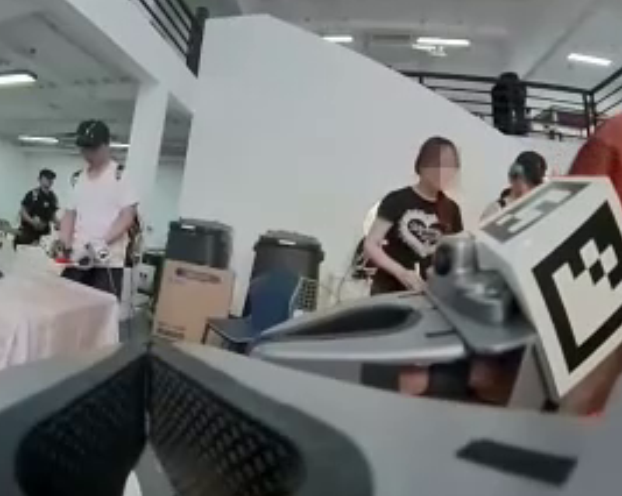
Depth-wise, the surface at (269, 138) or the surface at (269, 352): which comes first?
The surface at (269, 352).

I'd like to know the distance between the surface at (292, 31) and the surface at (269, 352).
About 4.41 m.

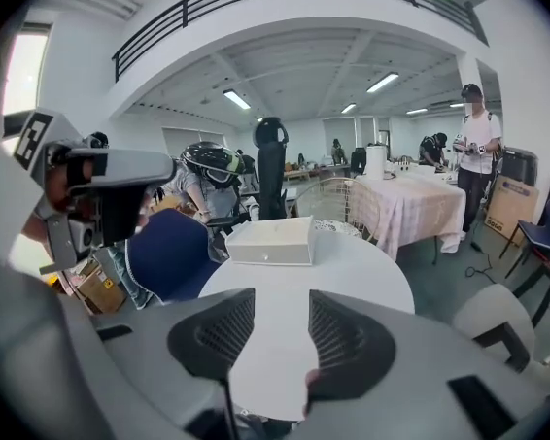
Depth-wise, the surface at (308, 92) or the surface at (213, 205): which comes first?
The surface at (213, 205).

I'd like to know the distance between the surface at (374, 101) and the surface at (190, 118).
About 5.72 m.

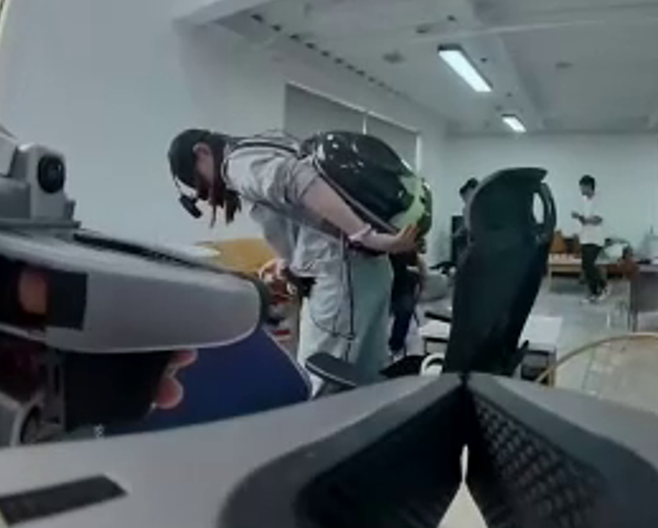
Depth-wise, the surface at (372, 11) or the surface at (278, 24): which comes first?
The surface at (372, 11).

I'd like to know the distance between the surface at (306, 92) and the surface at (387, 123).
About 1.33 m.

